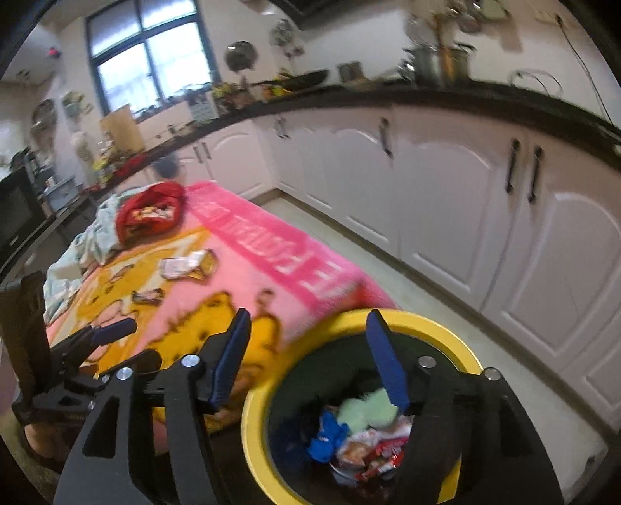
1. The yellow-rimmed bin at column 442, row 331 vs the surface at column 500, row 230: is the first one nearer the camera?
yes
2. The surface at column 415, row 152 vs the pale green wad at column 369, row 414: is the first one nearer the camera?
no
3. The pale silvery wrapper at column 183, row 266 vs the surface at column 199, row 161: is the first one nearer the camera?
yes
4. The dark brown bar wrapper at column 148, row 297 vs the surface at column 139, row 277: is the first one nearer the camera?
yes
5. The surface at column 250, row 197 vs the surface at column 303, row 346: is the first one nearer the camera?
no
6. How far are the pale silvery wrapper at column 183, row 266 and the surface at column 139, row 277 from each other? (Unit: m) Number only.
0.159
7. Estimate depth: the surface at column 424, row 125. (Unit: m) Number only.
0.501
